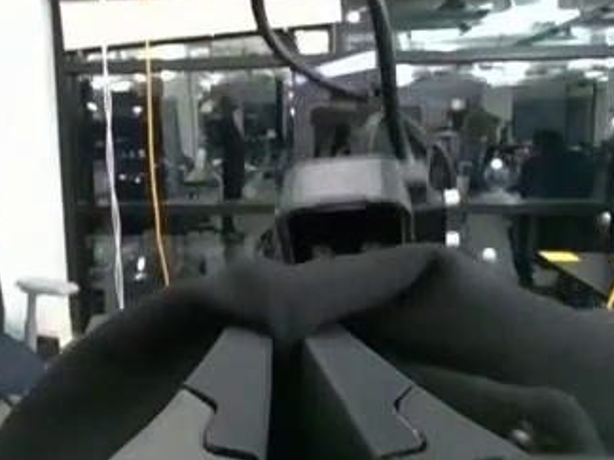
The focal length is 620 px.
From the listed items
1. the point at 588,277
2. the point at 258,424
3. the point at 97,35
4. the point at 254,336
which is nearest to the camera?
the point at 258,424

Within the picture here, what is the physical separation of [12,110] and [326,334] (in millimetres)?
3249

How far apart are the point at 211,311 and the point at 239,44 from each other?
350.0cm

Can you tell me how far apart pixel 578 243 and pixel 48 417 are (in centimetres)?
369.2

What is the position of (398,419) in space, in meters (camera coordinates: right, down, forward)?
(0.009, 0.020, 0.067)

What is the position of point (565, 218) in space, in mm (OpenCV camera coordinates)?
(1365, -61, 3481)

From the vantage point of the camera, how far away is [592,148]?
353.2cm

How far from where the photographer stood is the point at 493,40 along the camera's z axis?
3523 millimetres

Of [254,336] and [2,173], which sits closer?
[254,336]

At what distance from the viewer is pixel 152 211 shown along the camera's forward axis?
3.48 m

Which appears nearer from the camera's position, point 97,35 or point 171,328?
point 171,328

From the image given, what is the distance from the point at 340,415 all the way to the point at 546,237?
3.66 meters

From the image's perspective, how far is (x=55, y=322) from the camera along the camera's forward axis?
10.441ft

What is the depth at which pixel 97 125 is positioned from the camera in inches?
132.63

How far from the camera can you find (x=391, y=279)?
0.11 m

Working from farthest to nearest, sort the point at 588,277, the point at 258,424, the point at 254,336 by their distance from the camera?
the point at 588,277 > the point at 254,336 > the point at 258,424

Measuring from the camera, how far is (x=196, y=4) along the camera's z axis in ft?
10.84

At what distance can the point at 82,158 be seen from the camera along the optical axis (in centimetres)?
337.4

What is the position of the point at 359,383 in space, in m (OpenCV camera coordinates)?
(0.006, 0.019, 0.076)

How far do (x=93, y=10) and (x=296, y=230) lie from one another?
3415 millimetres

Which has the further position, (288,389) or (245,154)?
(245,154)

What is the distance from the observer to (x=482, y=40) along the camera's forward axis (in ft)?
11.57

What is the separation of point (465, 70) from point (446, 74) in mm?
102
